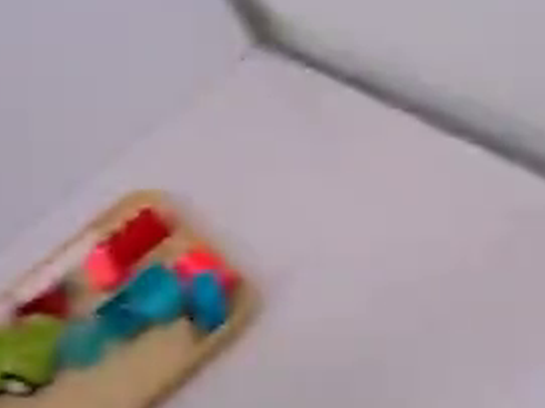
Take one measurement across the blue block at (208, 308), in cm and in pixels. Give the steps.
Real span ≈ 4.1 cm
Opposite edges: (208, 272), (208, 330)
Apparent span = 330 − 272 = 58 px
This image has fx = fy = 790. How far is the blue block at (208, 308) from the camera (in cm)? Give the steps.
Distance = focal length × real span / apparent span = 790 × 4.1 / 58 = 55.8 cm
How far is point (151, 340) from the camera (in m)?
0.582
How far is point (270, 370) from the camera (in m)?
0.508
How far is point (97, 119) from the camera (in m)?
0.839
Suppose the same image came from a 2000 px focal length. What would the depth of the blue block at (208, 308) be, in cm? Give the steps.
Distance = focal length × real span / apparent span = 2000 × 4.1 / 58 = 141.4 cm
